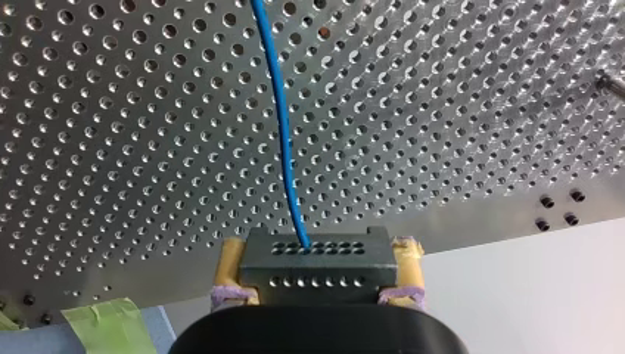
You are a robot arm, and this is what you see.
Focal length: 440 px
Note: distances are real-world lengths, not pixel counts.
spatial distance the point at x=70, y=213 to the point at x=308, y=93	0.22 m
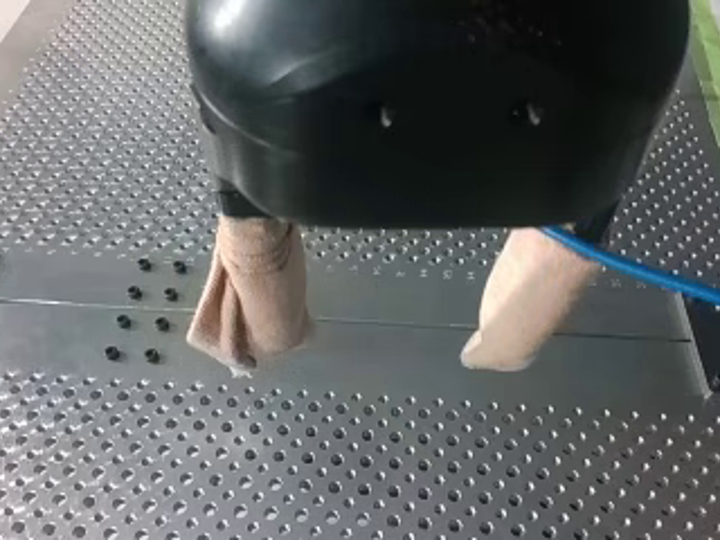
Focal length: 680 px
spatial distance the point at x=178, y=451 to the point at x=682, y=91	0.64 m
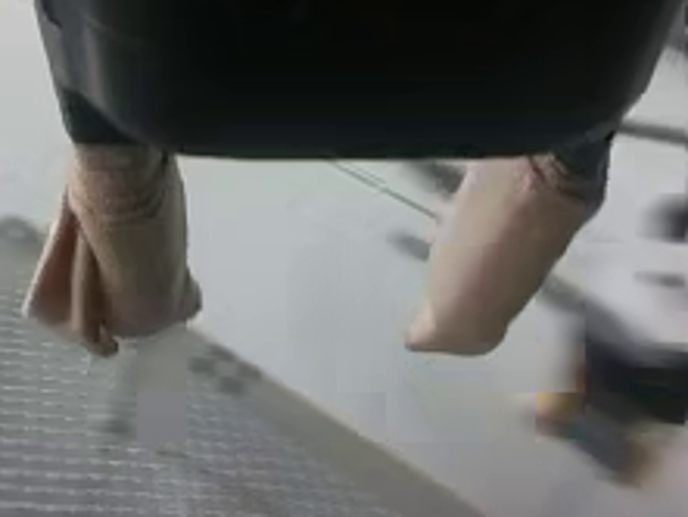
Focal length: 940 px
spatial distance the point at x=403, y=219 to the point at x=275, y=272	0.19 m
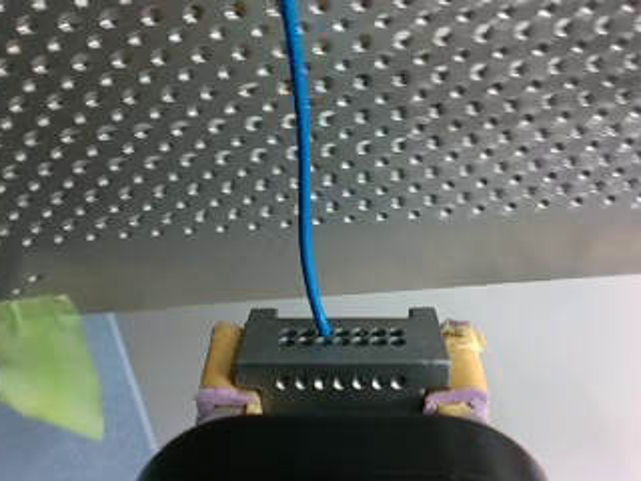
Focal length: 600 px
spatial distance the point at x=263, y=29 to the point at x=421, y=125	0.10 m
